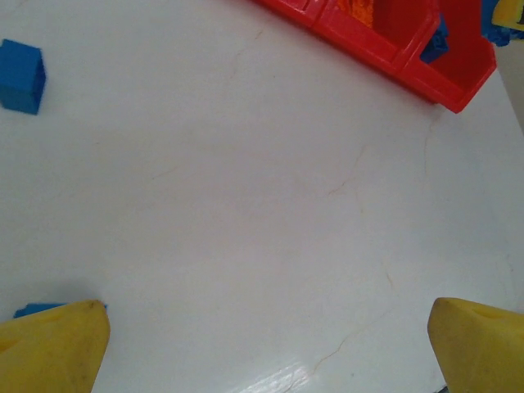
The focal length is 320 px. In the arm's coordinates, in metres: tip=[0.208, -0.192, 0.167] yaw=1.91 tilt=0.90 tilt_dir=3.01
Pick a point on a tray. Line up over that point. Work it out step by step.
Tray: pixel (372, 49)
Spot straight below the gripper: (159, 309)
Gap right in the picture ≈ 0.199 m
Gap up in the picture ≈ 0.271 m
Picture right, in the arm's axes = (cos(yaw), sin(yaw)) = (cos(1.91), sin(1.91)) = (-0.333, 0.943)
Picture up, in the arm's axes = (-sin(yaw), cos(yaw)) = (-0.943, -0.333)
Move = gap right × picture right + gap up × picture up = 0.199 × (-0.333, 0.943) + 0.271 × (-0.943, -0.333) = (-0.322, 0.097) m
Goal = tip + move = (0.208, -0.192) + (-0.322, 0.097) = (-0.114, -0.095) m
Length of the move = √((-0.322)² + 0.097²) = 0.336 m
Lined up already (within 0.02 m)? 0.336 ≥ 0.02, so no
